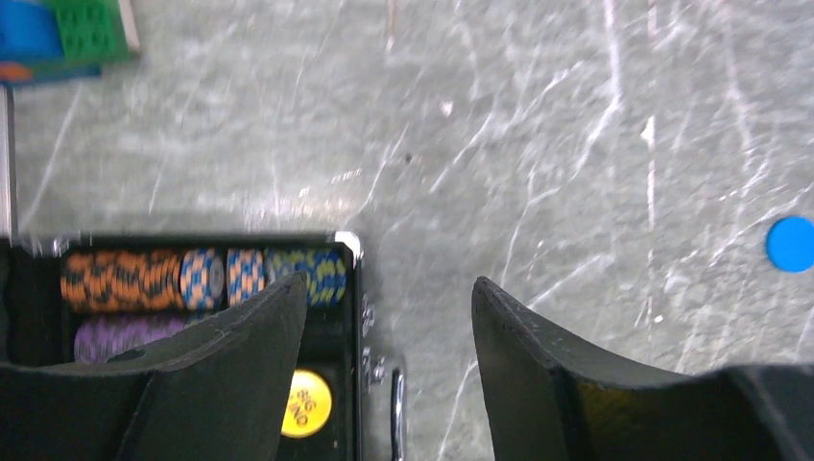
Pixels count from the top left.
> From the wrist camera view, is the blue disc near x=789, y=239 on the gripper's left side?
No
> Distance between end-effector fingertips and the yellow BIG BLIND disc near x=309, y=396? Answer in a sentence.
I'd put it at 21 cm.
> Would the blue disc near x=789, y=239 remain out ahead of the end effector after it moves 40 cm forward?
No
